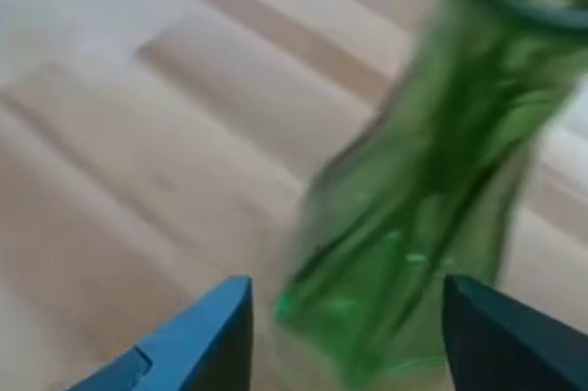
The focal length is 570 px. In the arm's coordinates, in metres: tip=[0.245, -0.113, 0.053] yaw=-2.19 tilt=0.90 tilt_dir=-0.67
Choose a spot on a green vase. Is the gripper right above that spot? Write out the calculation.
Green vase: pixel (435, 219)
Where the gripper would land: (321, 389)
Gap right in the image ≈ 0.023 m
Gap up in the image ≈ 0.026 m
Image right, in the arm's axes = (cos(yaw), sin(yaw)) = (cos(-2.19), sin(-2.19)) = (-0.580, -0.814)
Image up, in the arm's axes = (-sin(yaw), cos(yaw)) = (0.814, -0.580)
Move = gap right * image right + gap up * image up = 0.023 * (-0.580, -0.814) + 0.026 * (0.814, -0.580) = (0.008, -0.034) m
New position = tip + move = (0.245, -0.113) + (0.008, -0.034) = (0.253, -0.147) m
Length of the move = sqrt(0.008^2 + (-0.034)^2) = 0.035 m
Lined up (within 0.02 m)? 0.035 >= 0.02, so no
